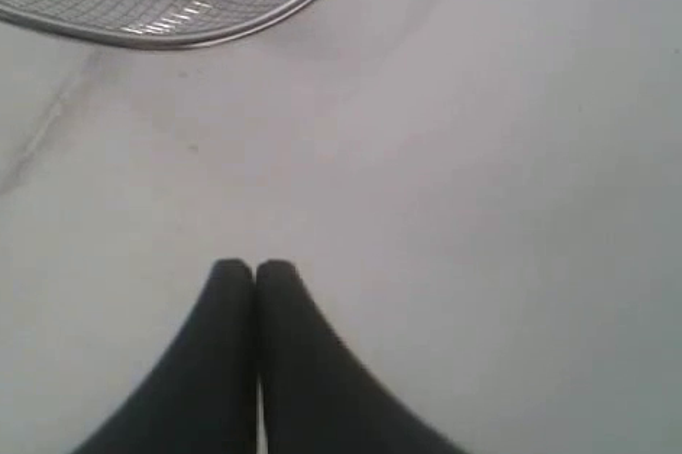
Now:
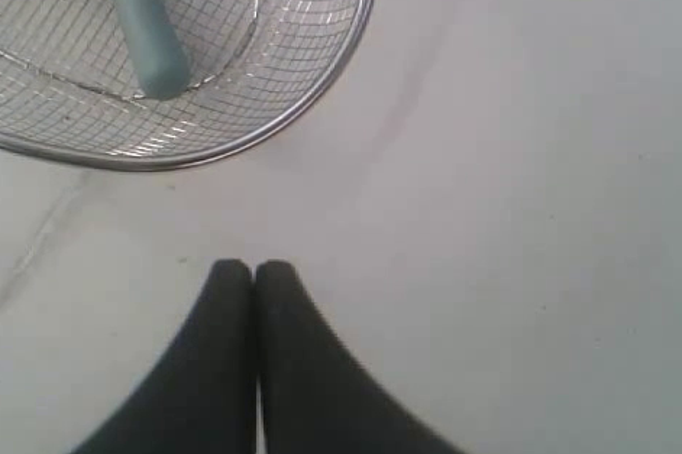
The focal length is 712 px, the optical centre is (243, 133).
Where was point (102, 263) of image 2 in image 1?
[112, 148]
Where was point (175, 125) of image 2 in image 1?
[188, 5]
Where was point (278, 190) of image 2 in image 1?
[295, 77]
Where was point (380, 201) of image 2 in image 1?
[400, 91]
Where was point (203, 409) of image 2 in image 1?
on the gripper
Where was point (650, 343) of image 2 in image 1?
[669, 239]
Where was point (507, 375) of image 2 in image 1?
[520, 266]
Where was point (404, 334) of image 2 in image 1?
[418, 225]
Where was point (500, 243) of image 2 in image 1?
[522, 136]
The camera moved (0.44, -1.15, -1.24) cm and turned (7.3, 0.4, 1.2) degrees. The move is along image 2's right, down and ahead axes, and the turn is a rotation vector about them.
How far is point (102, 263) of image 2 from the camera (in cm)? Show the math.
Same point in image 1: (112, 148)
Lens distortion: small
Without the rotation = (112, 148) rotated by (-7.3, -0.4, -1.2) degrees = (107, 242)
Disparity in y = 242 - 263 = -21 px
Pixels from centre = 242 - 133 = 109 px
Depth = (focal length * move down - pixels from centre * move ahead) / disparity = (712 * (-1.15) - 109 * (-1.24)) / (-21) = (-818.8 - (-135.16)) / (-21) = -683.64 / (-21) = 32.6 cm
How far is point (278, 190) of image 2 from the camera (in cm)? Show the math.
Same point in image 1: (295, 77)
Lens distortion: small
Without the rotation = (295, 77) rotated by (-7.3, -0.4, -1.2) degrees = (290, 167)
Disparity in y = 167 - 190 = -23 px
Pixels from centre = 167 - 133 = 34 px
Depth = (focal length * move down - pixels from centre * move ahead) / disparity = (712 * (-1.15) - 34 * (-1.24)) / (-23) = (-818.8 - (-42.16)) / (-23) = -776.64 / (-23) = 33.8 cm
